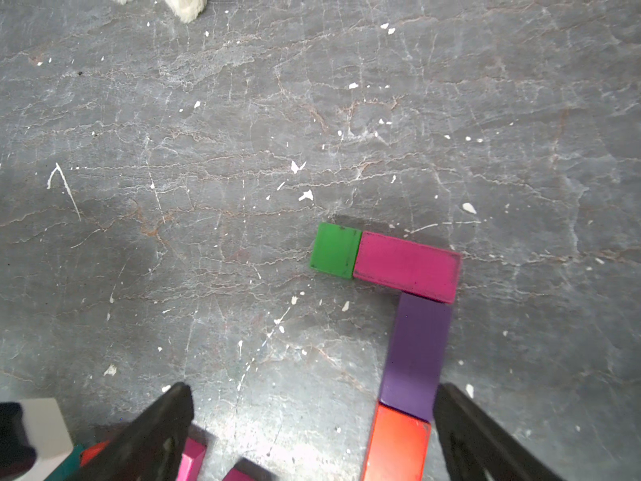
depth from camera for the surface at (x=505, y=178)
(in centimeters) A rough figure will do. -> 18 centimeters
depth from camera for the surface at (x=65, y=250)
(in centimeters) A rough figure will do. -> 23 centimeters
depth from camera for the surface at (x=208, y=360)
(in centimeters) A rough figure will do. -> 19 centimeters
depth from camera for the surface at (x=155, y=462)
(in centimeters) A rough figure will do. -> 8 centimeters
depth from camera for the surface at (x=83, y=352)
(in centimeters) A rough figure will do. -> 21 centimeters
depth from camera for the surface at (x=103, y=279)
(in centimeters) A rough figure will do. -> 22 centimeters
